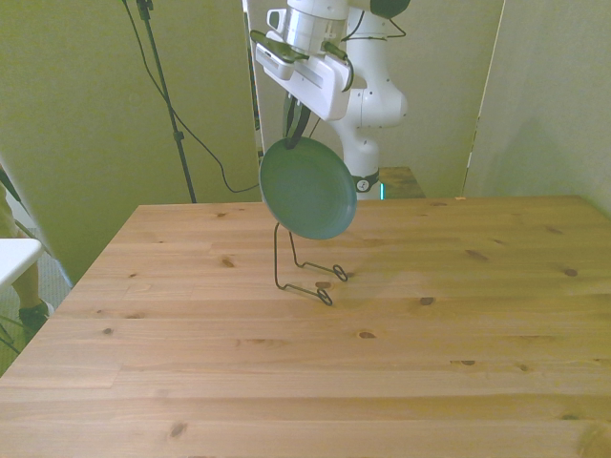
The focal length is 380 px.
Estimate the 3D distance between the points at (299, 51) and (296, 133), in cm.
13.9
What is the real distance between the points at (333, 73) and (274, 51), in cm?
15.9
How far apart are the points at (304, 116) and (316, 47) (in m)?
0.122
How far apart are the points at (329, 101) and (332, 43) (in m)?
0.083
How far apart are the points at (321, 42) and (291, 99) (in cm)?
11.6
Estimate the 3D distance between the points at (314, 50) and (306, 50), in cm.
1.1
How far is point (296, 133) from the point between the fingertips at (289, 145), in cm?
3.5
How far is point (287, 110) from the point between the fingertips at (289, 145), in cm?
6.6
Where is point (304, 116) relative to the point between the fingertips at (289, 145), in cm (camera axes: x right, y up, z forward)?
2.6, 3.7, -5.1
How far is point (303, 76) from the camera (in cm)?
57.4
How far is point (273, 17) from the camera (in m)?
0.574
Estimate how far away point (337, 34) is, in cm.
53.4
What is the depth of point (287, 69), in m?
0.600
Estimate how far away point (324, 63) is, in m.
0.530
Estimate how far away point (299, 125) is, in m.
0.641
